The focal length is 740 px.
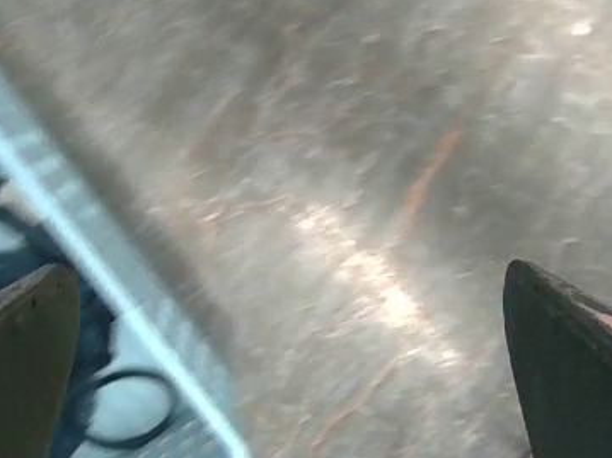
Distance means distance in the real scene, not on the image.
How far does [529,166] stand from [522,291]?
259mm

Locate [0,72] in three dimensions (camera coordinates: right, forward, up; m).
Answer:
(-0.151, 0.356, 0.077)

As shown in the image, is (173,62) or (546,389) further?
(173,62)

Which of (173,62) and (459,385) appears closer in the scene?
(173,62)

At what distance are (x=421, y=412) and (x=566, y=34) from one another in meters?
0.215

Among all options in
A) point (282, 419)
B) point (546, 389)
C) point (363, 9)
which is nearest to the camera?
point (546, 389)

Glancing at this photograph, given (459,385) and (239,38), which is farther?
(459,385)

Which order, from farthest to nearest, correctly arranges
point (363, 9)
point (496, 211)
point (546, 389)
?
point (496, 211)
point (363, 9)
point (546, 389)

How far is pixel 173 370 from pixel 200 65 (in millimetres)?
149

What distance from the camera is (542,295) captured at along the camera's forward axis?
12.6 centimetres

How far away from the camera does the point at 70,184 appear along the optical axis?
351 millimetres

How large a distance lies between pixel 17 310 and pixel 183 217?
26.5 centimetres

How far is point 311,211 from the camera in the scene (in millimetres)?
383

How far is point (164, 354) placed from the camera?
0.310 metres

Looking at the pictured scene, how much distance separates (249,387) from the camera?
0.406 meters

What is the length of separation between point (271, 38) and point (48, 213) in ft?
0.459

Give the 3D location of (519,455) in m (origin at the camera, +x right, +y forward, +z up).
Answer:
(0.119, 0.422, -0.127)

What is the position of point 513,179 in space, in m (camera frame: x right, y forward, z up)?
(0.107, 0.382, 0.026)

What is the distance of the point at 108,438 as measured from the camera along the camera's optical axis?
406 millimetres

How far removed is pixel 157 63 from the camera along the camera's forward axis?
14.20 inches

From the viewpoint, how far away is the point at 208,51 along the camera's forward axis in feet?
1.181

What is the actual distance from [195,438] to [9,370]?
0.265 m

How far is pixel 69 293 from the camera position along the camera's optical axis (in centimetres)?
14.2
